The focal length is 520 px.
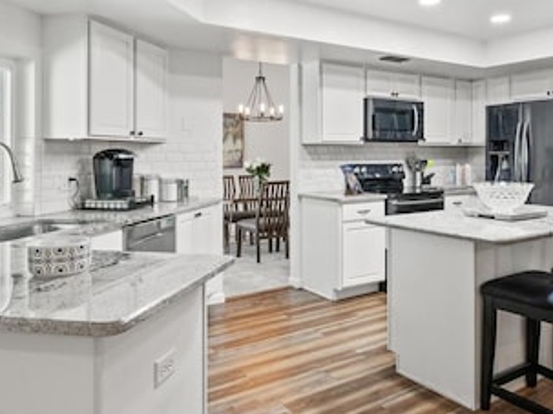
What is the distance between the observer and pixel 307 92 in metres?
4.79

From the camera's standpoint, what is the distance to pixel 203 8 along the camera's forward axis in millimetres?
3408

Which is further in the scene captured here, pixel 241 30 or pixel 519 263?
pixel 241 30

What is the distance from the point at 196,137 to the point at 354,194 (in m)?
1.55

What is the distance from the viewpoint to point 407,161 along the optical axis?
5.06 m

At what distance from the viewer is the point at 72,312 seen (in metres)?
1.29

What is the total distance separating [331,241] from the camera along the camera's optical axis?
457cm

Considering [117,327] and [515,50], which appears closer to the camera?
[117,327]

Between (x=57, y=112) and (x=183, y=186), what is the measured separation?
1109 mm

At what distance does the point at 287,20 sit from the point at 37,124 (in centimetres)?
185

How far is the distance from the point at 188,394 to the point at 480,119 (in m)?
5.01

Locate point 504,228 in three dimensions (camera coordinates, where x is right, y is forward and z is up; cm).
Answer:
(115, 250, -10)

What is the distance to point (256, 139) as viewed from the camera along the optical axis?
340 inches

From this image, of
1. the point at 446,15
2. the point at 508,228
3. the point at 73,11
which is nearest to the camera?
the point at 508,228

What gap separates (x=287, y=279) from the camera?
17.3ft

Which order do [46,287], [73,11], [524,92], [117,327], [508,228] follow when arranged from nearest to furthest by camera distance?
[117,327], [46,287], [508,228], [73,11], [524,92]

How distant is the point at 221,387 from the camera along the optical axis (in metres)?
2.96

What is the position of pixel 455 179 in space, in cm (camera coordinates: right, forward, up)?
(211, 587, 33)

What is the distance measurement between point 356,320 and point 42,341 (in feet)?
9.85

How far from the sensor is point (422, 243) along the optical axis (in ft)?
9.18

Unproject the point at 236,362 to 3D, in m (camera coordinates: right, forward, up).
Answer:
(-0.22, 3.29, -0.92)

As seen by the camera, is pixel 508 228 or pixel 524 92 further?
pixel 524 92

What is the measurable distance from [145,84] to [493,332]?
9.54 feet
